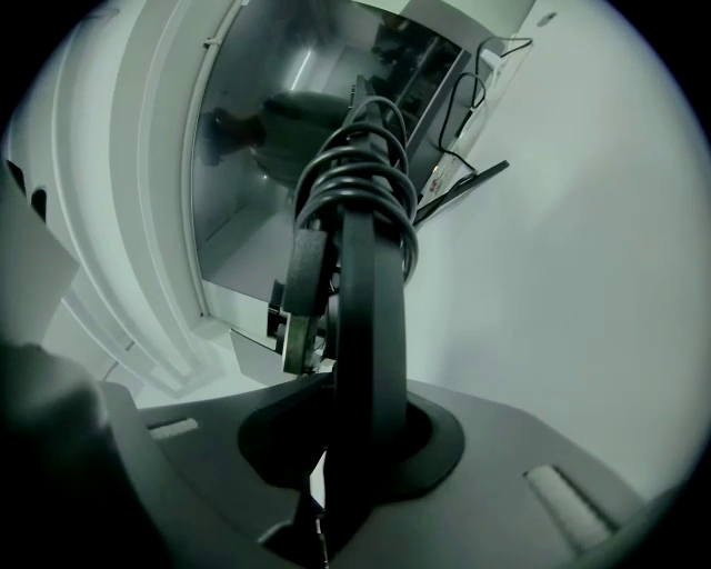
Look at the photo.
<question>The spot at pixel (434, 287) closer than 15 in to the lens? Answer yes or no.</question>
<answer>Yes.</answer>
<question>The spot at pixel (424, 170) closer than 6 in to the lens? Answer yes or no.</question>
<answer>No.</answer>
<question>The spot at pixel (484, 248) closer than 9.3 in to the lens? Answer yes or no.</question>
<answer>Yes.</answer>
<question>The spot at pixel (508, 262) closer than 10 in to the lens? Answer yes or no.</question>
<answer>Yes.</answer>
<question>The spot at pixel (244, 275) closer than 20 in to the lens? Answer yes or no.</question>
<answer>Yes.</answer>
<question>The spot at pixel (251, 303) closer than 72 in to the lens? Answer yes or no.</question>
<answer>Yes.</answer>
